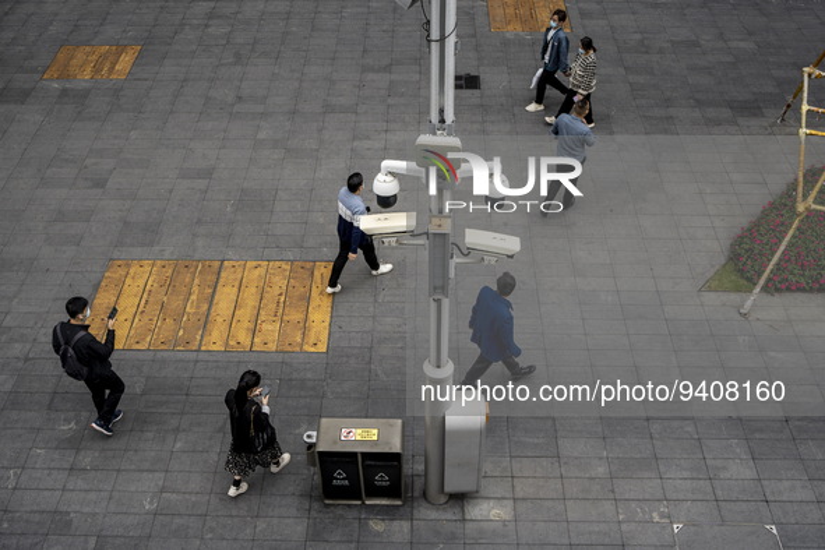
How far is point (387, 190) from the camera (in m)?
5.840
